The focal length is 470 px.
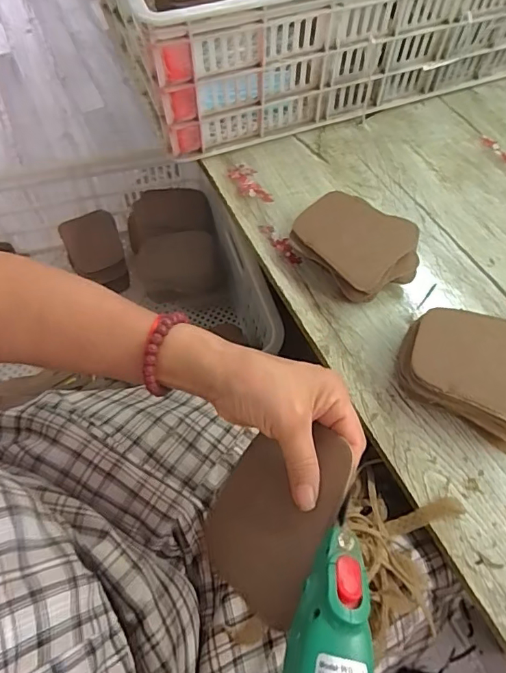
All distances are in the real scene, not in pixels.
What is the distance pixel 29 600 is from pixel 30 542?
28mm

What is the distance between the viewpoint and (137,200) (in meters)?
0.888

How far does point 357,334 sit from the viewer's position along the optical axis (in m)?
0.481

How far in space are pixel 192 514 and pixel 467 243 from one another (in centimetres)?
41.7

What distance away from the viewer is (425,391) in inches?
16.53

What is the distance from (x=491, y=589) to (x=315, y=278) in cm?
31.6

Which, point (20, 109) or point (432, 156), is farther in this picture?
point (20, 109)

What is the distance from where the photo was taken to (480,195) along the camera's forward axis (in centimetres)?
56.5

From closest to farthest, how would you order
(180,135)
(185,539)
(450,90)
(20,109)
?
(185,539)
(180,135)
(450,90)
(20,109)

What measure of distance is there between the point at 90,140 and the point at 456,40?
4.106ft

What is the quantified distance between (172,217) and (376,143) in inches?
16.07

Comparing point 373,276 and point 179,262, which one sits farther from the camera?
point 179,262

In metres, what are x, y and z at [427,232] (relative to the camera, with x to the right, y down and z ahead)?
(0.211, -0.132, 0.541)

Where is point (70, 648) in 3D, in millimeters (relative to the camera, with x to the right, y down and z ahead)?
(-82, 138, 240)

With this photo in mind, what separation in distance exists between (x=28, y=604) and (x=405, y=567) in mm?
288

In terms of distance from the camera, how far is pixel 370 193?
56.9cm

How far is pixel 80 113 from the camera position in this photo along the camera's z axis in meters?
1.525

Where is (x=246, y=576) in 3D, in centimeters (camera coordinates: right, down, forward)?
(-0.2, 14.5, 31.6)

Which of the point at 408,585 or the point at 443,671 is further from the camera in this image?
the point at 443,671

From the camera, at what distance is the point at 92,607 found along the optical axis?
0.266 m

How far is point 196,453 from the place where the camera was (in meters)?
0.448

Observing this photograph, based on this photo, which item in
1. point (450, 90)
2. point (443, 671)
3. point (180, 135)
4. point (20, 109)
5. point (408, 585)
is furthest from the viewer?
point (20, 109)

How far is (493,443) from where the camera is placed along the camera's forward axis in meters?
0.434
